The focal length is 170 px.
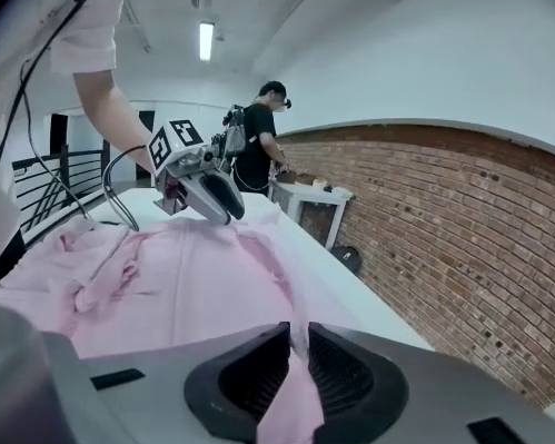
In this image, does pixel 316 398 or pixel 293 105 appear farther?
pixel 293 105

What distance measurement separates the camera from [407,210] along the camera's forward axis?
3.105ft

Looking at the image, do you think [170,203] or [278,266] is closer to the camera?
[278,266]

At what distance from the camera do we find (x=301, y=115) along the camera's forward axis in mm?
2014

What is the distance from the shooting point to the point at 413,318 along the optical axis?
80.9 centimetres

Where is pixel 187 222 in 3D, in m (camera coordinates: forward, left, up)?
(0.333, 0.187, 0.003)

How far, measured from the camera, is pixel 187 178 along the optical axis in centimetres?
25.1

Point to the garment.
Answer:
[287,400]

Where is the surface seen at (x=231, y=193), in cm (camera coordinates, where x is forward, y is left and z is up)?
(30.5, 8.3, 5.3)

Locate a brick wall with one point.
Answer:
[493,256]

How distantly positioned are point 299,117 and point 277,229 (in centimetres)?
222.3

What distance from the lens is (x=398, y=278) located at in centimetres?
96.3

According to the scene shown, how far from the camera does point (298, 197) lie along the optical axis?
49.63 inches

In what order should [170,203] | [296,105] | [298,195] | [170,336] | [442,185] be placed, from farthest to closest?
[296,105] > [298,195] > [442,185] > [170,203] > [170,336]

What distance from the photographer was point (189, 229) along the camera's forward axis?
303mm

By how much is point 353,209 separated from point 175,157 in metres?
1.44

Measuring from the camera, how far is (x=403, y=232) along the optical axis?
0.97 m

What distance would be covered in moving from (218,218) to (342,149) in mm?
1645

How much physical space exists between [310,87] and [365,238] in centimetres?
193.7
